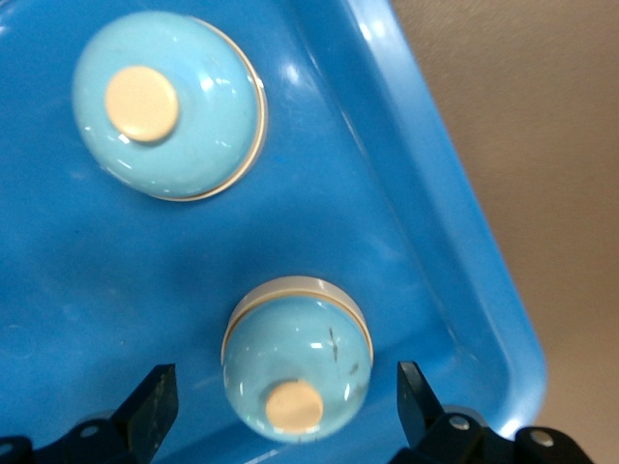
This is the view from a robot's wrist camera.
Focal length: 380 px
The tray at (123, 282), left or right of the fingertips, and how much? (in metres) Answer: left: 0.07 m
